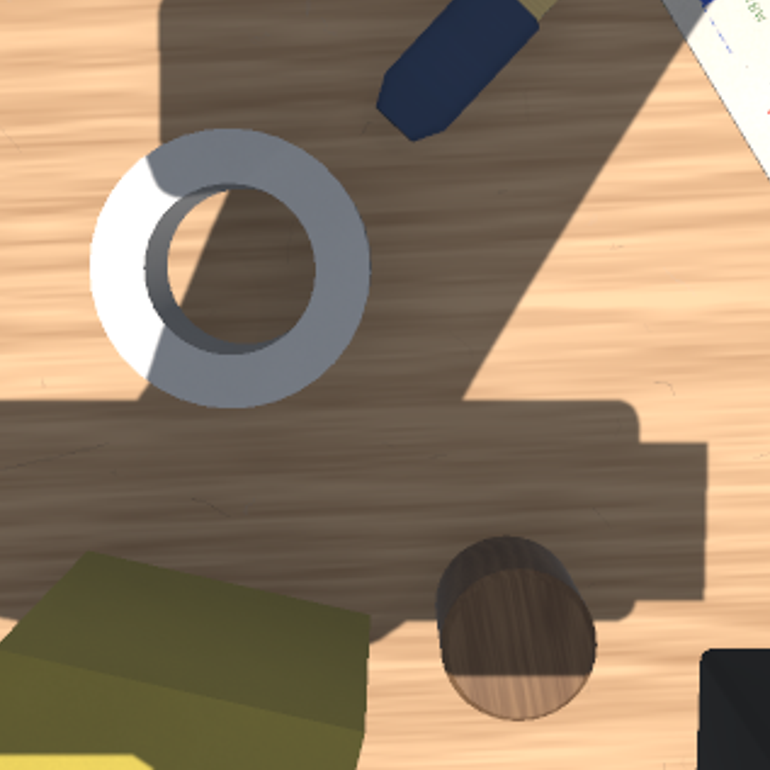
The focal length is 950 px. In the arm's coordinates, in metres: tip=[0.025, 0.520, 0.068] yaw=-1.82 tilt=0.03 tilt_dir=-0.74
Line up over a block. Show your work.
Block: at (173, 678)
Spot straight below the gripper: (347, 551)
Error right in the picture ≈ -0.026 m
Error up in the picture ≈ -0.007 m
Picture right, in the arm's axes = (cos(yaw), sin(yaw)) = (cos(-1.82), sin(-1.82)) = (-0.247, -0.969)
Picture up, in the arm's axes = (-sin(yaw), cos(yaw)) = (0.969, -0.247)
Move = error right · picture right + error up · picture up = -0.026 · (-0.247, -0.969) + (-0.007) · (0.969, -0.247) = (0.000, 0.027) m
New position = tip + move = (0.025, 0.520) + (0.000, 0.027) = (0.025, 0.547) m
Length of the move = √(0.000² + 0.027²) = 0.027 m
Lined up already (within 0.02 m)? 0.027 ≥ 0.02, so no
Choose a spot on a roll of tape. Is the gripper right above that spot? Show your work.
Roll of tape: at (146, 285)
Spot straight below the gripper: (347, 551)
Error right in the picture ≈ -0.037 m
Error up in the picture ≈ 0.057 m
Picture right, in the arm's axes = (cos(yaw), sin(yaw)) = (cos(-1.82), sin(-1.82)) = (-0.247, -0.969)
Picture up, in the arm's axes = (-sin(yaw), cos(yaw)) = (0.969, -0.247)
Move = error right · picture right + error up · picture up = -0.037 · (-0.247, -0.969) + 0.057 · (0.969, -0.247) = (0.064, 0.022) m
New position = tip + move = (0.025, 0.520) + (0.064, 0.022) = (0.089, 0.542) m
Length of the move = √(0.064² + 0.022²) = 0.068 m
Lined up (within 0.02 m)? 0.068 ≥ 0.02, so no
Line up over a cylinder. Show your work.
Cylinder: at (513, 630)
Spot straight below the gripper: (347, 551)
Error right in the picture ≈ 0.032 m
Error up in the picture ≈ -0.007 m
Picture right, in the arm's axes = (cos(yaw), sin(yaw)) = (cos(-1.82), sin(-1.82)) = (-0.247, -0.969)
Picture up, in the arm's axes = (-sin(yaw), cos(yaw)) = (0.969, -0.247)
Move = error right · picture right + error up · picture up = 0.032 · (-0.247, -0.969) + (-0.007) · (0.969, -0.247) = (-0.015, -0.029) m
New position = tip + move = (0.025, 0.520) + (-0.015, -0.029) = (0.010, 0.491) m
Length of the move = √((-0.015)² + (-0.029)²) = 0.033 m
Lined up already (within 0.02 m)? 0.033 ≥ 0.02, so no
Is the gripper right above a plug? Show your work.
Plug: at (470, 42)
Spot straight below the gripper: (347, 551)
Error right in the picture ≈ 0.024 m
Error up in the picture ≈ 0.104 m
Picture right, in the arm's axes = (cos(yaw), sin(yaw)) = (cos(-1.82), sin(-1.82)) = (-0.247, -0.969)
Picture up, in the arm's axes = (-sin(yaw), cos(yaw)) = (0.969, -0.247)
Move = error right · picture right + error up · picture up = 0.024 · (-0.247, -0.969) + 0.104 · (0.969, -0.247) = (0.095, -0.049) m
New position = tip + move = (0.025, 0.520) + (0.095, -0.049) = (0.120, 0.471) m
Length of the move = √(0.095² + (-0.049)²) = 0.107 m
Lined up (within 0.02 m)? 0.107 ≥ 0.02, so no
